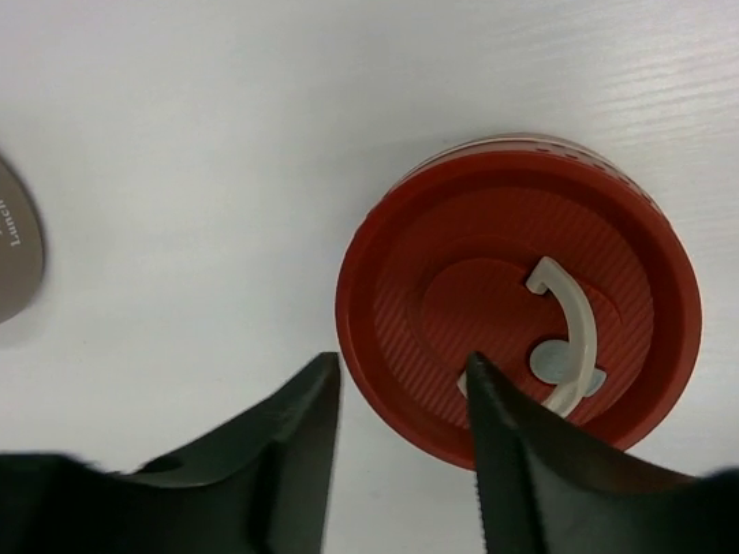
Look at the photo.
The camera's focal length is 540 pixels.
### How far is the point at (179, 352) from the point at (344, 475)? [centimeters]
11.3 centimeters

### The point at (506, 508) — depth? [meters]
I'd estimate 0.084 meters.

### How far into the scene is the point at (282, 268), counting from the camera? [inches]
I'd estimate 10.1 inches.

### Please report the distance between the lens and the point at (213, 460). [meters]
Its depth is about 0.075 meters.

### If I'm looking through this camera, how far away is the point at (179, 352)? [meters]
About 0.294 meters.

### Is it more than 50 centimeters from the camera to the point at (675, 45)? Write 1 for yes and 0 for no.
0

